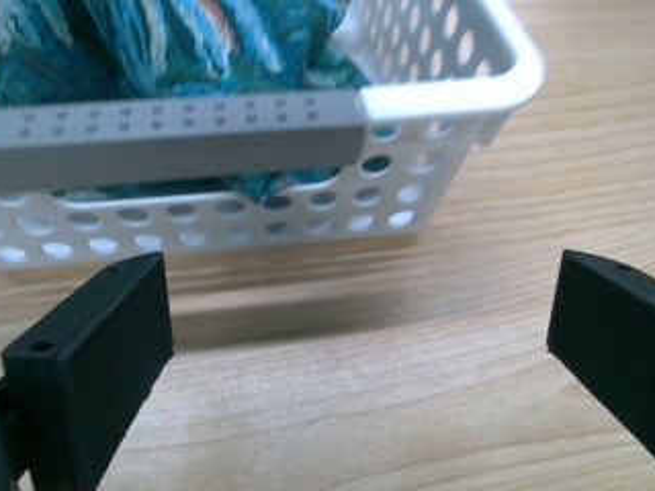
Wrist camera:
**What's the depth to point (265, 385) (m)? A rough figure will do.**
0.14 m

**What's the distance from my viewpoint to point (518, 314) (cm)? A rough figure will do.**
16 cm

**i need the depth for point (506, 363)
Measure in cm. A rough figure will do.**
15 cm

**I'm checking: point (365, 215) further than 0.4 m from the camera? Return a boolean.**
false

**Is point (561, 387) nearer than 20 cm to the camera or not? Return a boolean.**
true

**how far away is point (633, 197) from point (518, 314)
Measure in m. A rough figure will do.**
0.08 m

